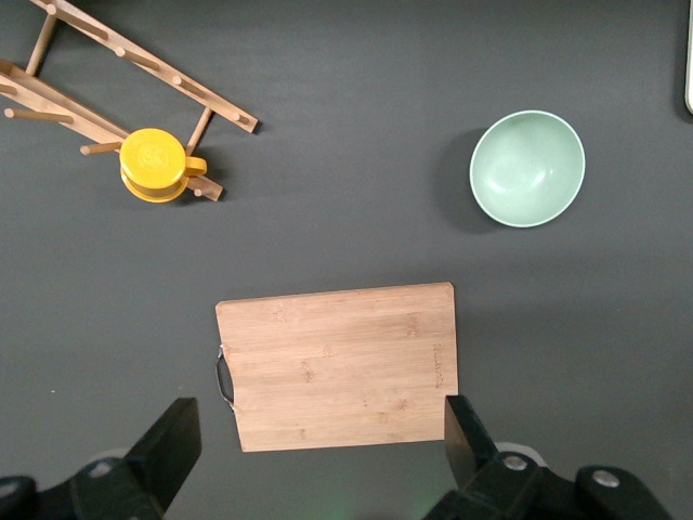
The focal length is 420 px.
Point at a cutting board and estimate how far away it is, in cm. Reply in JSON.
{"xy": [344, 367], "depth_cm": 59.9}
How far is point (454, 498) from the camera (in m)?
0.085
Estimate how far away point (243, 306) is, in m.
0.585
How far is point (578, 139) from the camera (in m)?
0.484
